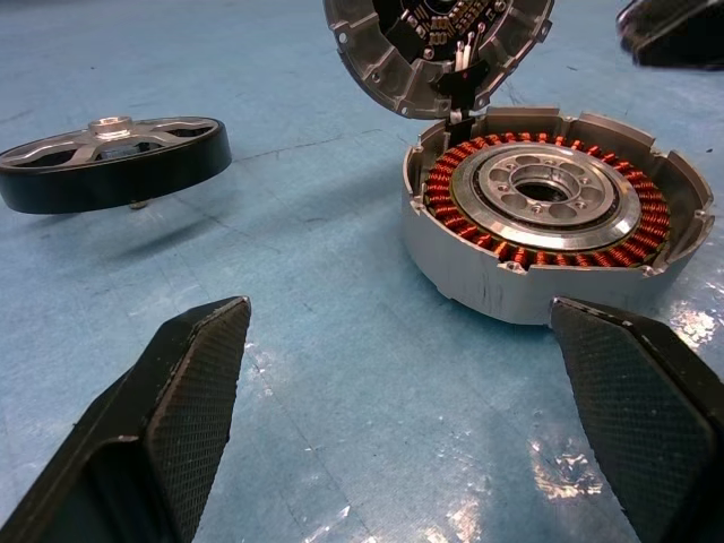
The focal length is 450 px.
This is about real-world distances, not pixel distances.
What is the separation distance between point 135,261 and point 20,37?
321 mm

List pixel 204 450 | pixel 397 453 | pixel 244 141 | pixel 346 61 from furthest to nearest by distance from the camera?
pixel 244 141 → pixel 346 61 → pixel 397 453 → pixel 204 450

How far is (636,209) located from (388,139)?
12.3 cm

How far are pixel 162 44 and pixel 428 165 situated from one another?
27.5 centimetres

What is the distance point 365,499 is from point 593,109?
9.38 inches

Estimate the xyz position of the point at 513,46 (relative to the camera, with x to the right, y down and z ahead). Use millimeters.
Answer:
(58, -87, 168)

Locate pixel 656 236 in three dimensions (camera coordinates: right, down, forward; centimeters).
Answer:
(9.0, -1.1, 13.3)

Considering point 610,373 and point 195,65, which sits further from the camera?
point 195,65

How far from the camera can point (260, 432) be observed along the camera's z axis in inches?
4.73

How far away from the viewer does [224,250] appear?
17.1 cm

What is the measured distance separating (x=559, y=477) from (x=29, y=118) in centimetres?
31.6

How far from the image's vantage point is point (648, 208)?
0.464ft

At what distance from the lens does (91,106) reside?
0.864ft

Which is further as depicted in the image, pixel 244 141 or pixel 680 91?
pixel 680 91

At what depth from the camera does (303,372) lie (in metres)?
0.13

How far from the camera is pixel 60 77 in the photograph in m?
0.29

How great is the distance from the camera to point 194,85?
0.918ft

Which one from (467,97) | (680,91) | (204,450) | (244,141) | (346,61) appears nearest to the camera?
(204,450)

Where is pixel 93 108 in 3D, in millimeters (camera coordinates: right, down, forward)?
(-159, -99, 262)

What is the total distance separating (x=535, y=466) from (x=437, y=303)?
2.27 inches

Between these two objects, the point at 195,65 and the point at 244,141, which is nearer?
the point at 244,141

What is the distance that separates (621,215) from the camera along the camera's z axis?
0.14 meters

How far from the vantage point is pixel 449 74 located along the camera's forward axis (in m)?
0.16
